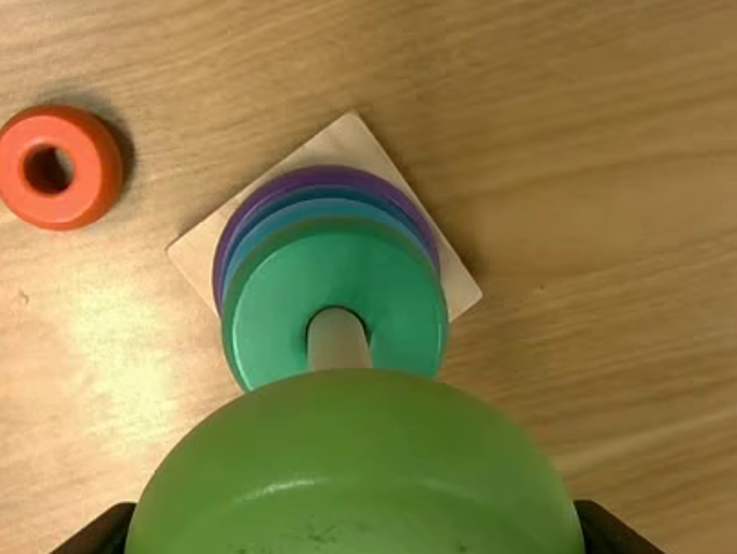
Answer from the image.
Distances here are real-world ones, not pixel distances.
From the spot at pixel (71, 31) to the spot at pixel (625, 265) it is 23 cm.
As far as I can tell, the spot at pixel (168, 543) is 8 cm from the camera.
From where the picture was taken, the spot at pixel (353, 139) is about 25 cm away.
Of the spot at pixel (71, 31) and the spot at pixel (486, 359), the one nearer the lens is the spot at pixel (71, 31).
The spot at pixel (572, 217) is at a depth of 28 cm.
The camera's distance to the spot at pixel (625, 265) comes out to 29 cm.
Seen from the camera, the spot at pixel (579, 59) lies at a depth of 27 cm.
